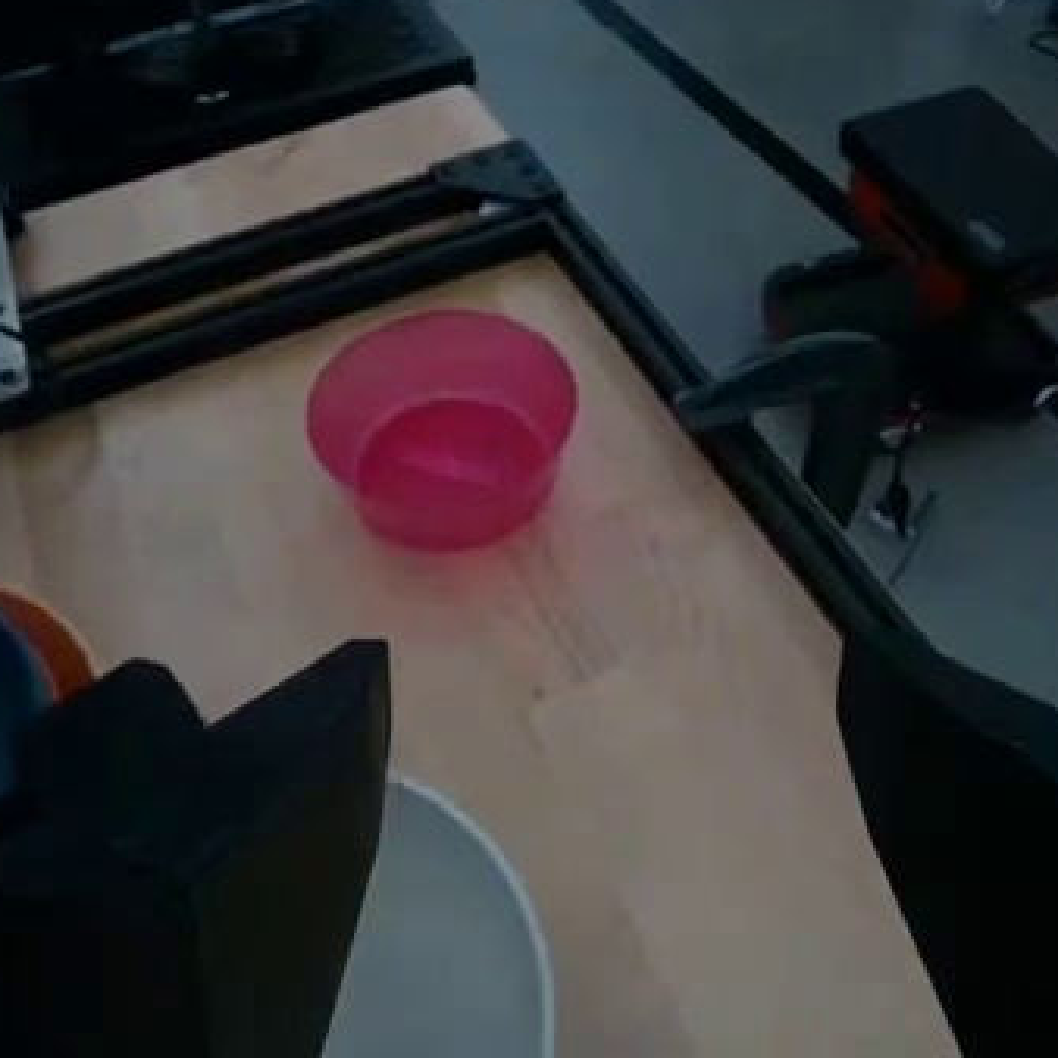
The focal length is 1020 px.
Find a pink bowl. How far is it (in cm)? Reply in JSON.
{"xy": [446, 399], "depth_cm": 49.0}
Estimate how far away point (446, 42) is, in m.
1.19
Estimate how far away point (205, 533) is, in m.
0.46
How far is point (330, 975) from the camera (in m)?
0.08
